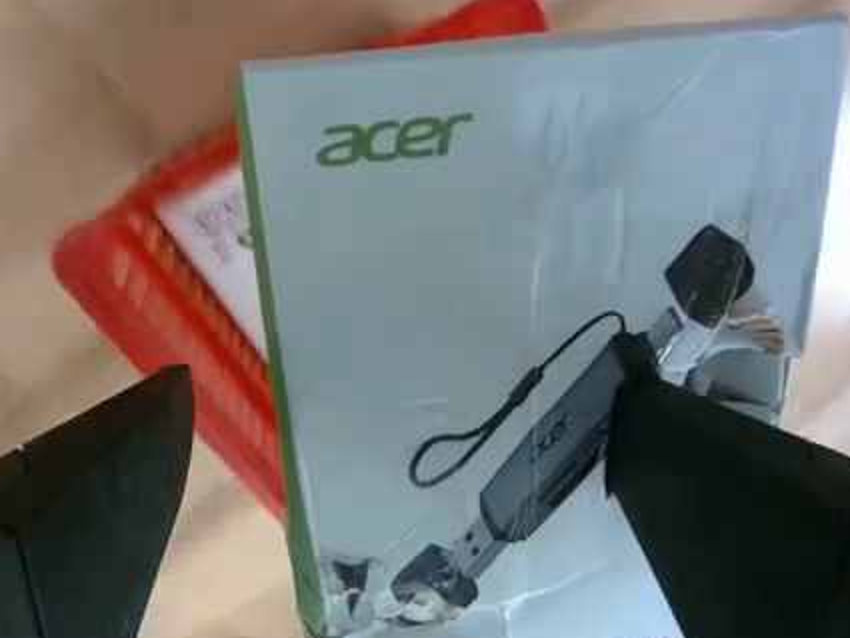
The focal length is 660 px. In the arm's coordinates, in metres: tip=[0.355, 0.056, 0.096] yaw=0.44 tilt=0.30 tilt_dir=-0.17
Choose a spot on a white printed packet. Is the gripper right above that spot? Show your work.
White printed packet: pixel (553, 313)
Spot straight below the gripper: (412, 400)
Error right in the picture ≈ 0.016 m
Error up in the picture ≈ 0.020 m
Picture right, in the arm's axes = (cos(yaw), sin(yaw)) = (cos(0.44), sin(0.44)) = (0.905, 0.426)
Picture up, in the arm's axes = (-sin(yaw), cos(yaw)) = (-0.426, 0.905)
Move = error right · picture right + error up · picture up = 0.016 · (0.905, 0.426) + 0.020 · (-0.426, 0.905) = (0.006, 0.025) m
Target = tip + move = (0.355, 0.056) + (0.006, 0.025) = (0.361, 0.081) m
Length of the move = √(0.006² + 0.025²) = 0.026 m
Lined up (within 0.02 m)? 0.026 ≥ 0.02, so no
